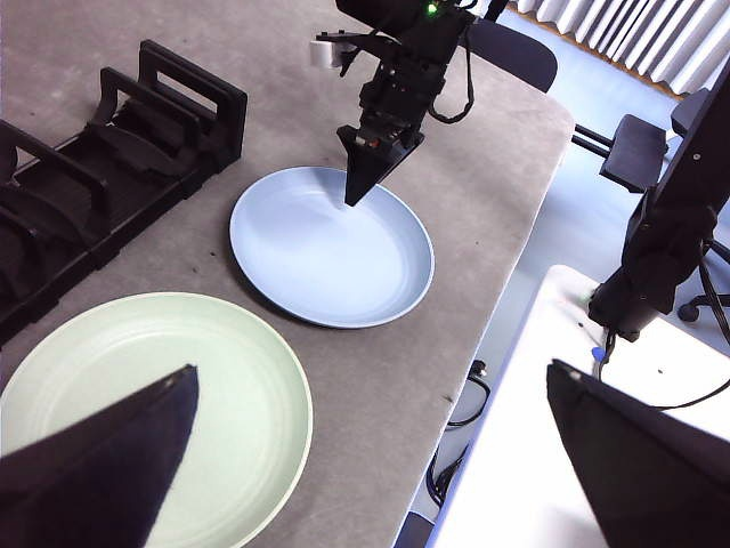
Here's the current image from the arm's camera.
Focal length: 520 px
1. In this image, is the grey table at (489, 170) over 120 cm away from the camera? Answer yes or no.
no
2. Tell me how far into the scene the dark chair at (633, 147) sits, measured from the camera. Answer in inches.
60.8 in
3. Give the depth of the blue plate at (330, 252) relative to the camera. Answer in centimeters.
51.3 cm
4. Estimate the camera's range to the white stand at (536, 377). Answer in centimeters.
49.0 cm
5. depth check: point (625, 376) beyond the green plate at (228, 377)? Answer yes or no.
yes
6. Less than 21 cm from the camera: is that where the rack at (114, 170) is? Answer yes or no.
no
